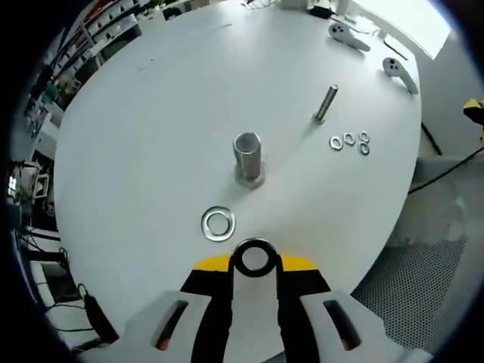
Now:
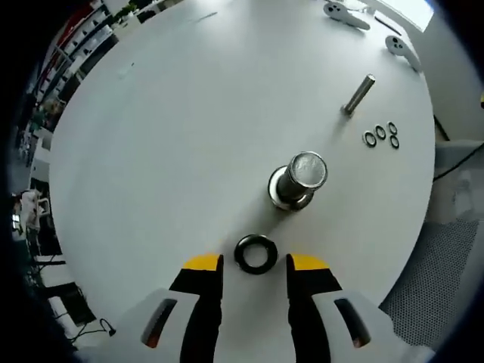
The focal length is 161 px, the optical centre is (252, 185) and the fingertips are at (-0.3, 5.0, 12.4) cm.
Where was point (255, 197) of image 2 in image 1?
[224, 175]
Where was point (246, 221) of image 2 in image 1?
[213, 195]
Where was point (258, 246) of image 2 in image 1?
[220, 216]
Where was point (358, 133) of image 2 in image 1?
[325, 138]
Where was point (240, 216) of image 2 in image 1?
[209, 190]
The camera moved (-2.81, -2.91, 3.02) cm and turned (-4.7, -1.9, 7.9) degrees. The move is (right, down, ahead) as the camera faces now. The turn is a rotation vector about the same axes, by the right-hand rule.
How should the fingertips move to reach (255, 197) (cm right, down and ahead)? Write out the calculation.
In image 1: (224, 175)
Lens distortion: small
Without the rotation = (224, 175) rotated by (4.7, 1.9, -7.9) degrees = (227, 165)
Disparity in y = 165 - 197 = -32 px
Pixels from centre = 165 - 185 = -20 px
Depth = (focal length · move down - pixels from centre · move ahead) / disparity = (161 · (-2.91) - (-20) · 3.02) / (-32) = (-468.51 - (-60.4)) / (-32) = -408.11 / (-32) = 12.8 cm
Right of the camera = (x - centre x) · depth / focal length = (255 - 252) · 12.8 / 161 = 0.2 cm
Down from the camera = (y - centre y) · depth / focal length = (197 - 185) · 12.8 / 161 = 1.0 cm
Offset = (right, down, depth) - fingertips = (0.2, 1.0, 12.8) - (-0.3, 5.0, 12.4) = (0.5, -4.0, 0.4) cm
Between the fingers? no
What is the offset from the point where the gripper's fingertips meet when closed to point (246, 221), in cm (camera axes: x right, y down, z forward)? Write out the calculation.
In image 1: (213, 195)
Lens distortion: small
Without the rotation = (213, 195) rotated by (4.7, 1.9, -7.9) degrees = (220, 187)
Disparity in y = 187 - 221 = -34 px
Pixels from centre = 187 - 185 = 2 px
Depth = (focal length · move down - pixels from centre · move ahead) / disparity = (161 · (-2.91) - 2 · 3.02) / (-34) = (-468.51 - 6.04) / (-34) = -474.55 / (-34) = 14.0 cm
Right of the camera ≈ -0.5 cm
Down from the camera ≈ 3.3 cm
Offset = (right, down, depth) - fingertips = (-0.5, 3.3, 14.0) - (-0.3, 5.0, 12.4) = (-0.2, -1.7, 1.6) cm
Between the fingers? no
